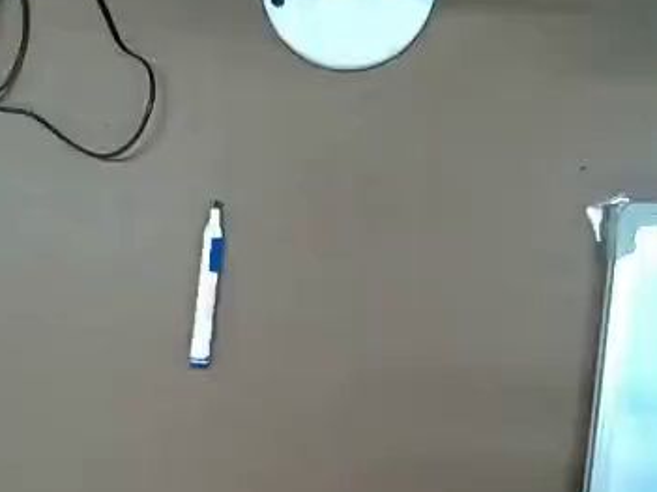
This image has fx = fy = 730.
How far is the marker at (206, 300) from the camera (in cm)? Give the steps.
Real size ≈ 13.7 cm
Edges: (199, 368), (218, 200)
Size in pixels = √((218 − 199)² + (368 − 200)²) = 169 px
Depth = focal length × real size / size in pixels = 730 × 13.7 / 169 = 59.2 cm
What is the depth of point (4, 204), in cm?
59.5
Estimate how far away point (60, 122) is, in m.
0.589
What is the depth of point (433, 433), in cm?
60.6
